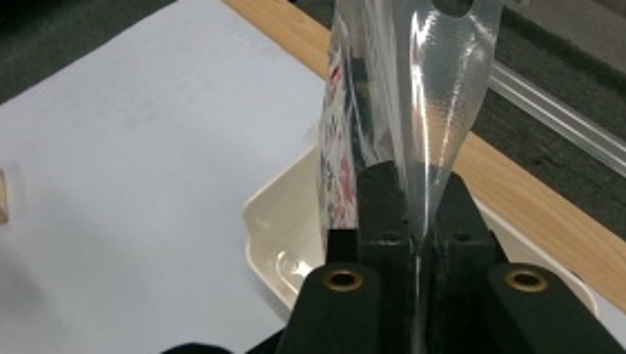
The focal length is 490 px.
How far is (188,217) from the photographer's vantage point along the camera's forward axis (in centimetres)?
46.0

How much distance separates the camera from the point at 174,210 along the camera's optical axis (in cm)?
46.5

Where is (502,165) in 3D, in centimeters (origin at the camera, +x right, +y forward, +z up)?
(19.4, 47.6, 1.1)

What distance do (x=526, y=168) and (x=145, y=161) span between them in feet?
3.126

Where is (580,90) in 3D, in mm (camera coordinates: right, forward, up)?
(720, 1230, 234)

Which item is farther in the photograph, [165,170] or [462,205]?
[165,170]

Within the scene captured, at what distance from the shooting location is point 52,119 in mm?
532

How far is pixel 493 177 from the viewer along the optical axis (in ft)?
1.548

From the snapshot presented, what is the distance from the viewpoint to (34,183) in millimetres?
494

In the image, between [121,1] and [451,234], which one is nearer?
[451,234]

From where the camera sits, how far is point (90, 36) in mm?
1507

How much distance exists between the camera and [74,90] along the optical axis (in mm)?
550

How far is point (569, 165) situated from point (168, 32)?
0.984 meters

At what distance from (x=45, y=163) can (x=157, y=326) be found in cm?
21.4

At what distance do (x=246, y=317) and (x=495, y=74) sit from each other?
43.64 inches

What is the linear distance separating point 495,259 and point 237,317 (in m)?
0.358

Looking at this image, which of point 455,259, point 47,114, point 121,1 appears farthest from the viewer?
point 121,1

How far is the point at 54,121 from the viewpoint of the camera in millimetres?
531

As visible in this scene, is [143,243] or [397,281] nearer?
[397,281]

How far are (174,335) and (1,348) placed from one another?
14.0 cm

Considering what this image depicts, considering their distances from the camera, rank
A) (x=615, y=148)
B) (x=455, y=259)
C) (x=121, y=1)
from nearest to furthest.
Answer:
(x=455, y=259) → (x=615, y=148) → (x=121, y=1)

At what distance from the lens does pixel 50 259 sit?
452mm

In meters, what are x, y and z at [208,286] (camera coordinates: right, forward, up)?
(-0.088, 0.425, -0.093)
